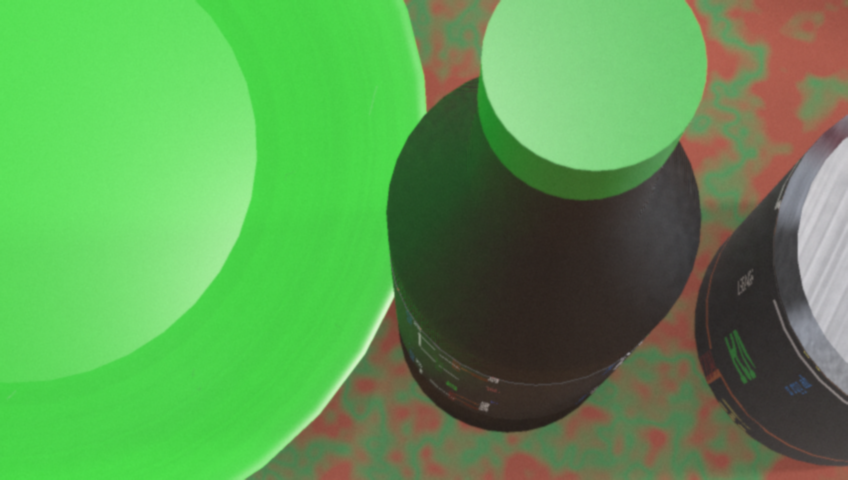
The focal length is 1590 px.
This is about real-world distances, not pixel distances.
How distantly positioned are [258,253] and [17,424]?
0.08 metres

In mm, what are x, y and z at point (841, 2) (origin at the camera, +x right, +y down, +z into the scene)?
(120, -68, 456)

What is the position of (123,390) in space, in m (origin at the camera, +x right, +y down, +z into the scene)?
(-0.081, 0.040, 0.427)

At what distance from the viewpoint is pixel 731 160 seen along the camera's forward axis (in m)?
0.45

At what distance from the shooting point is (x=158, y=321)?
0.43 meters

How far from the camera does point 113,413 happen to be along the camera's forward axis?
424 mm

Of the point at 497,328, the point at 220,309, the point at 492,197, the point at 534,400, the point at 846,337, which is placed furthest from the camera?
the point at 220,309

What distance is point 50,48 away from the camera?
450 mm

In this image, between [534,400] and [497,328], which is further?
[534,400]

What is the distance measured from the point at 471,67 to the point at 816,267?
151 mm

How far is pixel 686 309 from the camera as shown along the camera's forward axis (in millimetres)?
439

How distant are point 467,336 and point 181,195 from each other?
0.17 meters

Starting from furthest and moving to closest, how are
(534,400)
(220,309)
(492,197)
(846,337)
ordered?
(220,309)
(534,400)
(846,337)
(492,197)

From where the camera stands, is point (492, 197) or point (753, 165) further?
point (753, 165)

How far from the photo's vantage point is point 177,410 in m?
0.42

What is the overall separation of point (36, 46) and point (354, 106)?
94 mm

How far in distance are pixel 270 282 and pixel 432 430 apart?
6.0cm

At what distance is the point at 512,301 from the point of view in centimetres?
27.6

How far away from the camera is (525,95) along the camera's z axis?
21.1 centimetres

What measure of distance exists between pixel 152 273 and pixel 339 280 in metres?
0.05

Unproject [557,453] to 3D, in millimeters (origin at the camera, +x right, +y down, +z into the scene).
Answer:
(36, 58, 431)

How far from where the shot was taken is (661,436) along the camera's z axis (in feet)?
1.42

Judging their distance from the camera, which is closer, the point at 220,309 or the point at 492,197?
the point at 492,197
